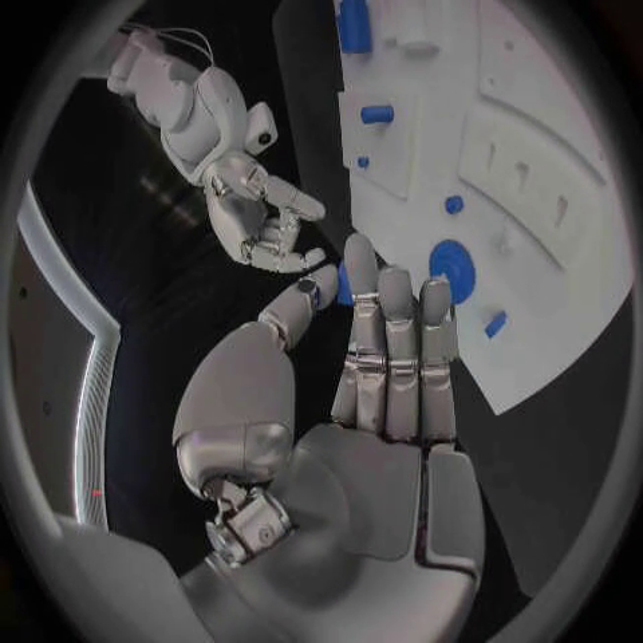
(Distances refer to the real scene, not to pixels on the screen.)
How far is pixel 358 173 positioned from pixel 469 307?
0.804 feet

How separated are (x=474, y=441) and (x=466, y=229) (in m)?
0.247

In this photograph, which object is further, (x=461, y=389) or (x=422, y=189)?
(x=461, y=389)

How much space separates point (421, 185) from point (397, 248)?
0.340 feet

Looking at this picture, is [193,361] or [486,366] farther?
[193,361]

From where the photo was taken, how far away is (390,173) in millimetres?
198

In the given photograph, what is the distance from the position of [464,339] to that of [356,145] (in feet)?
0.884

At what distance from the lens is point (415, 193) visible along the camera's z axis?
0.608 feet

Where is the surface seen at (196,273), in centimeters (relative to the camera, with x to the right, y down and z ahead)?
(-86.4, -26.8, 103.0)

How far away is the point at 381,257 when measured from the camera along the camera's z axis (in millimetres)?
328

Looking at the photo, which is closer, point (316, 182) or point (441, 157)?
point (441, 157)

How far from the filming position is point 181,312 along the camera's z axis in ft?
2.973

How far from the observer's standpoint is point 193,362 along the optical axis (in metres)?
0.740

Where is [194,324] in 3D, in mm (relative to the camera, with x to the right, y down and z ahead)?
(-704, 5, 842)

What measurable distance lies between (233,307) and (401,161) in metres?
0.858

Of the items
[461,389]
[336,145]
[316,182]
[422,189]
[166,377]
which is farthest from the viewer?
[166,377]

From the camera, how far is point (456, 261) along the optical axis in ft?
0.514

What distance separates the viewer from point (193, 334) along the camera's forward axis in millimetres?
817

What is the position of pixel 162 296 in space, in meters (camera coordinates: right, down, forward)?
(-1.200, -0.160, 1.026)

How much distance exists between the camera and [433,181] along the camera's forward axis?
15.4 centimetres

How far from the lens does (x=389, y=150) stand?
17.8cm

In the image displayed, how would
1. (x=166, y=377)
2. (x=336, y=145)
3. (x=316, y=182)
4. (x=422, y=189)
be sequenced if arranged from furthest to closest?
(x=166, y=377)
(x=316, y=182)
(x=336, y=145)
(x=422, y=189)

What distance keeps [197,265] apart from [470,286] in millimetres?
1413
